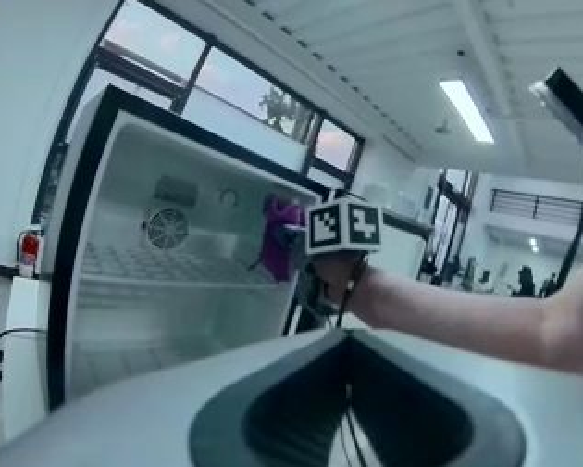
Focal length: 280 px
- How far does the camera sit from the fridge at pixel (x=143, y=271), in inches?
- 15.5 in.
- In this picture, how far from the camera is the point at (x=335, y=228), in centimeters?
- 33.6 cm, roughly.
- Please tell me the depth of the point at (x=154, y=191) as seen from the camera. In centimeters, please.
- Maybe 48.4 cm.
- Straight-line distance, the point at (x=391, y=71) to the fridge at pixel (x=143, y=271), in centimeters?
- About 282.4 cm.
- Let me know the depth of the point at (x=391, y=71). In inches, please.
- Around 92.6 in.
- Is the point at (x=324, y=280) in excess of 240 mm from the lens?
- yes
